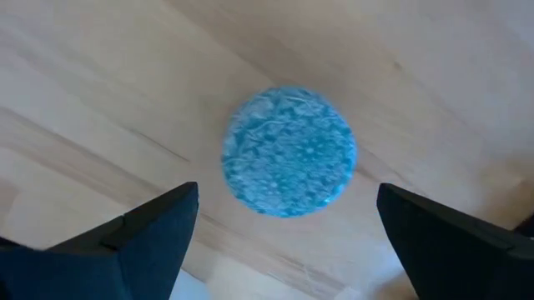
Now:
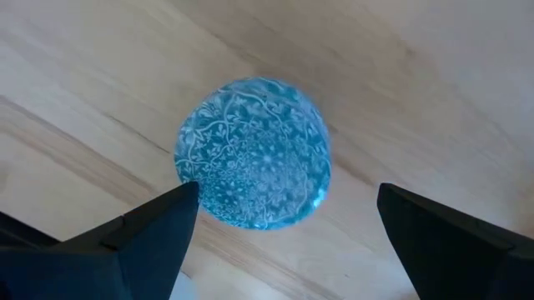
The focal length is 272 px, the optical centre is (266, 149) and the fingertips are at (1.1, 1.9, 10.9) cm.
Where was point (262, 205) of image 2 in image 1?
[301, 192]
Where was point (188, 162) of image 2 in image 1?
[239, 161]
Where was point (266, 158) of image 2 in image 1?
[309, 149]
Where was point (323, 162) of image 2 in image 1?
[351, 150]
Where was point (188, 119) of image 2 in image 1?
[240, 122]
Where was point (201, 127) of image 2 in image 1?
[254, 127]
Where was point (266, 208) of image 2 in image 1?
[305, 194]
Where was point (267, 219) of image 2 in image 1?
[304, 205]
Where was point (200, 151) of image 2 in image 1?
[252, 149]
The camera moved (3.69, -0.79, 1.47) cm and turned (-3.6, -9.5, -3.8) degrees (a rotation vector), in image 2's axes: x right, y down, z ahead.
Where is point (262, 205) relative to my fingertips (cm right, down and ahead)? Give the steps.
Match in image 1: (301, 192)
Lens distortion: small
With the camera's turn undone = (301, 192) rotated by (3.6, 9.5, 3.8) degrees = (345, 180)
Disparity in x = 345 - 262 = 83 px
Pixels from centre = 345 - 266 = 79 px
Depth = (focal length × move right - pixels from centre × move ahead) / disparity = (272 × 3.69 - 79 × 1.47) / 83 = (1003.68 - 116.13) / 83 = 887.55 / 83 = 10.7 cm
Right of the camera = (x - centre x) × depth / focal length = (262 - 266) × 10.7 / 272 = -0.2 cm
Down from the camera = (y - centre y) × depth / focal length = (205 - 149) × 10.7 / 272 = 2.2 cm
Offset = (right, down, depth) - fingertips = (-0.2, 2.2, 10.7) - (1.1, 1.9, 10.9) = (-1.3, 0.3, -0.2) cm
If I closed now, would that point be between the fingertips? yes
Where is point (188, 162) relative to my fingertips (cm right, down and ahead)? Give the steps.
Match in image 1: (239, 161)
Lens distortion: small
With the camera's turn undone = (239, 161) rotated by (3.6, 9.5, 3.8) degrees = (284, 144)
Disparity in x = 284 - 188 = 96 px
Pixels from centre = 284 - 266 = 18 px
Depth = (focal length × move right - pixels from centre × move ahead) / disparity = (272 × 3.69 - 18 × 1.47) / 96 = (1003.68 - 26.46) / 96 = 977.22 / 96 = 10.2 cm
Right of the camera = (x - centre x) × depth / focal length = (188 - 266) × 10.2 / 272 = -2.9 cm
Down from the camera = (y - centre y) × depth / focal length = (162 - 149) × 10.2 / 272 = 0.5 cm
Offset = (right, down, depth) - fingertips = (-2.9, 0.5, 10.2) - (1.1, 1.9, 10.9) = (-4.0, -1.4, -0.7) cm
If I closed now, would that point be between the fingertips? maybe
